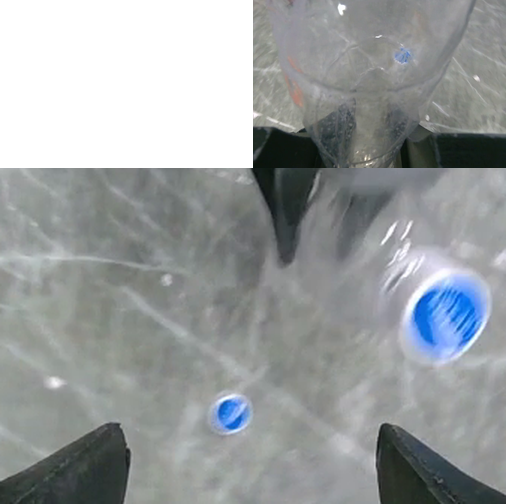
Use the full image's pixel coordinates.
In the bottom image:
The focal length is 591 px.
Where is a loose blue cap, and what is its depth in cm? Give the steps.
Position in the image: (230, 413)
Edge pixels: (210, 414), (250, 414)
Size in the image = 250 - 210 = 40 px
True size: about 3.1 cm
Distance = focal length * true size / size in the image = 591 * 3.1 / 40 = 45.8 cm
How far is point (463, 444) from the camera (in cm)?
52.6
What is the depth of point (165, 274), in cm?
42.3
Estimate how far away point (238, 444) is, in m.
0.457
